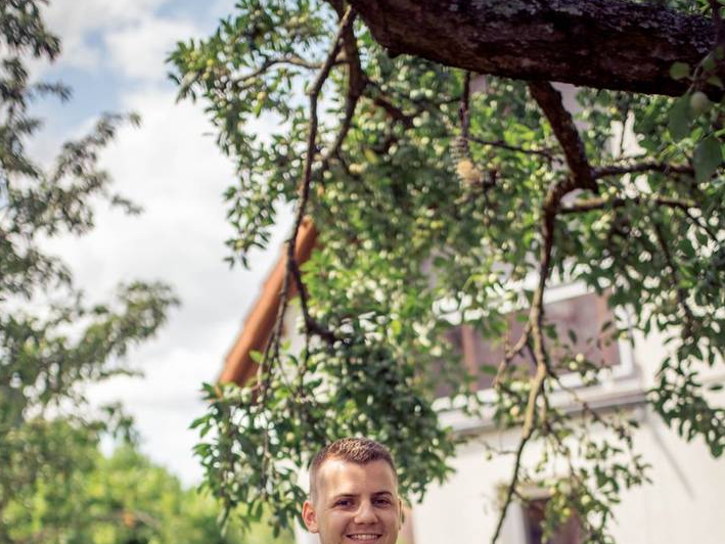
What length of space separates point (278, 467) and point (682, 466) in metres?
5.47

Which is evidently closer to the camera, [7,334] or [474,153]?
[474,153]

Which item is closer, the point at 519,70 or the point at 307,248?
the point at 519,70

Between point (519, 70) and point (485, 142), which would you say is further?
point (485, 142)

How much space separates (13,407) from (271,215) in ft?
16.3

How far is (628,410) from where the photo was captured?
9.89 meters

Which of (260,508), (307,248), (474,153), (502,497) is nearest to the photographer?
(260,508)

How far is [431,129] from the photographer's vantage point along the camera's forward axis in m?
6.09

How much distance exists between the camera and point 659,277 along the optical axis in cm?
581

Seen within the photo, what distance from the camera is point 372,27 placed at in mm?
2688

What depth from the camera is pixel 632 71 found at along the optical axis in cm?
275

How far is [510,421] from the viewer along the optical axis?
6566mm

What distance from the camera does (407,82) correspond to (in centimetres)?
619

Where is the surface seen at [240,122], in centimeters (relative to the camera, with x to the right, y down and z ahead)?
(-61, -76, 571)

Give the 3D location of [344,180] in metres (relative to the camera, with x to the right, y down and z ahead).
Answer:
(-0.10, -0.51, 6.27)

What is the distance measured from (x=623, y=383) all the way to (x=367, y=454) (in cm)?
751

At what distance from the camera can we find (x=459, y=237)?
645cm

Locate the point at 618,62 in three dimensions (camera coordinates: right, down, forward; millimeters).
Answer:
(626, -512, 2738)

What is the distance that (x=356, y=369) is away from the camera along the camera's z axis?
5.52 meters

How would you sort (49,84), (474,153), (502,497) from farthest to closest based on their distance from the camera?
1. (502,497)
2. (49,84)
3. (474,153)

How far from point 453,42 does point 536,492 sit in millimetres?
8806

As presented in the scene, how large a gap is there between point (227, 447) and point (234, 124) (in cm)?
158

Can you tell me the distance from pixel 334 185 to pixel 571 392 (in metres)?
1.78
